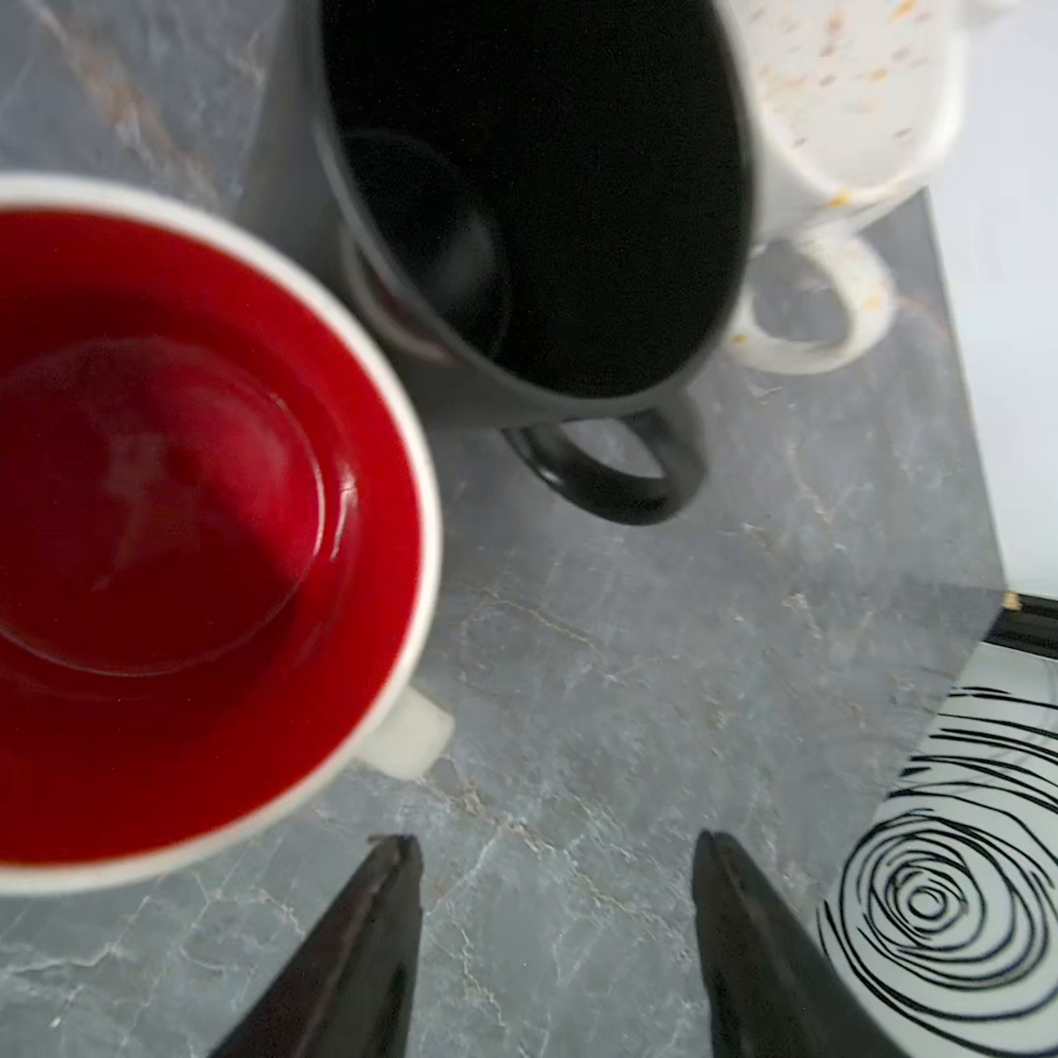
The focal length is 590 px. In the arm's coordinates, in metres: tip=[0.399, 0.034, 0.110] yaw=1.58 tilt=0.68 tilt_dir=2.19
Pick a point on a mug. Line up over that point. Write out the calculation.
Mug: pixel (85, 526)
Spot straight below the gripper: (446, 759)
Offset right in the picture: about -0.063 m
Offset up in the picture: about 0.046 m
Picture right, in the arm's axes = (cos(yaw), sin(yaw)) = (cos(1.58), sin(1.58)) = (-0.009, 1.000)
Picture up, in the arm's axes = (-sin(yaw), cos(yaw)) = (-1.000, -0.009)
Move = offset right * picture right + offset up * picture up = -0.063 * (-0.009, 1.000) + 0.046 * (-1.000, -0.009) = (-0.045, -0.063) m
New position = tip + move = (0.399, 0.034) + (-0.045, -0.063) = (0.354, -0.029) m
Length of the move = sqrt((-0.045)^2 + (-0.063)^2) = 0.077 m
Lined up already (within 0.02 m)? 0.077 >= 0.02, so no
